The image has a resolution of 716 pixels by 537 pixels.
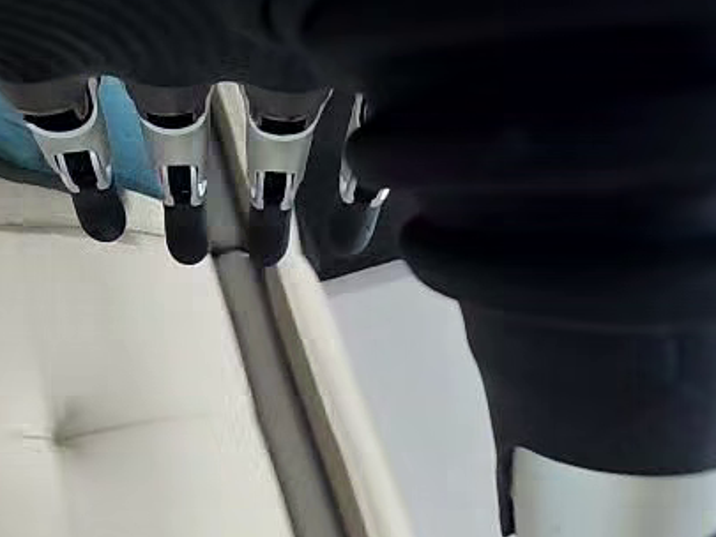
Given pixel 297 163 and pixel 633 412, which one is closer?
pixel 633 412

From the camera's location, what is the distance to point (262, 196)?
0.554 ft

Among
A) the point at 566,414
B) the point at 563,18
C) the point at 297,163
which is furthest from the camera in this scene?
the point at 297,163

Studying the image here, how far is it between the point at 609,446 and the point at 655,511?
0.057 ft

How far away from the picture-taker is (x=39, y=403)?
1.499ft

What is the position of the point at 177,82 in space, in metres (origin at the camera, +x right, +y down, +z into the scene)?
(-0.032, -0.032, 0.094)

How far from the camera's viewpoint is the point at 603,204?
0.193 feet

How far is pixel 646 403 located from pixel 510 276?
0.024m

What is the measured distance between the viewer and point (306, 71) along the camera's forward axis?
3.36 inches

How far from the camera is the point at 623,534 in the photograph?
0.287ft

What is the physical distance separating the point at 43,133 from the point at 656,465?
0.140m

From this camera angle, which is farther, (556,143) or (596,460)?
(596,460)

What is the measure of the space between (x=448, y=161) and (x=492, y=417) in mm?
48

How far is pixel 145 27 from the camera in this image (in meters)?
0.077

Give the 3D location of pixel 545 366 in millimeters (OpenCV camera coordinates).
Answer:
(24, 13, 72)

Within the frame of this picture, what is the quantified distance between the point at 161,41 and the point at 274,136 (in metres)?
0.063

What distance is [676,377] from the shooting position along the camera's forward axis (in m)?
0.066

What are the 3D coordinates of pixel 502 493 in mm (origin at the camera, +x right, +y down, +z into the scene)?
(28, 44, 103)

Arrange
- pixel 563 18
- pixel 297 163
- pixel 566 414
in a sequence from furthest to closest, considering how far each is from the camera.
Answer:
pixel 297 163 > pixel 566 414 > pixel 563 18

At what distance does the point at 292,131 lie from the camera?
13.9 centimetres

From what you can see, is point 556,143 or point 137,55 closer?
point 556,143

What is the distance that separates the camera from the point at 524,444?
8.5cm

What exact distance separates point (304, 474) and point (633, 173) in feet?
2.100
